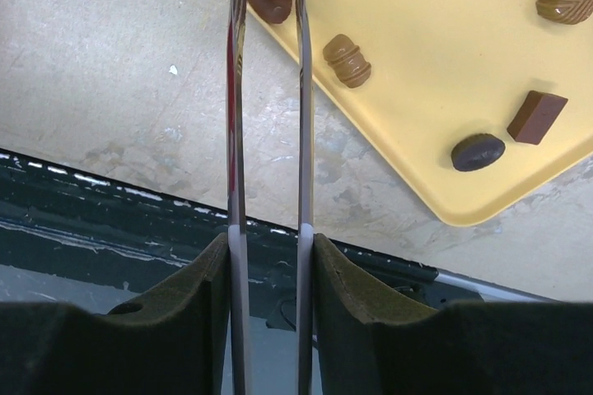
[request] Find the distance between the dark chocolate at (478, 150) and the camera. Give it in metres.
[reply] It's 0.26 metres away.
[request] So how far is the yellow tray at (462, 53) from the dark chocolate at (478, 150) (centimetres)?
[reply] Straight line: 7 centimetres.
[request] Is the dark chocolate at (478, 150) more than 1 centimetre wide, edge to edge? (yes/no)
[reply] yes
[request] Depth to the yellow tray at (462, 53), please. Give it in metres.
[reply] Roughly 0.24 metres from the viewpoint.
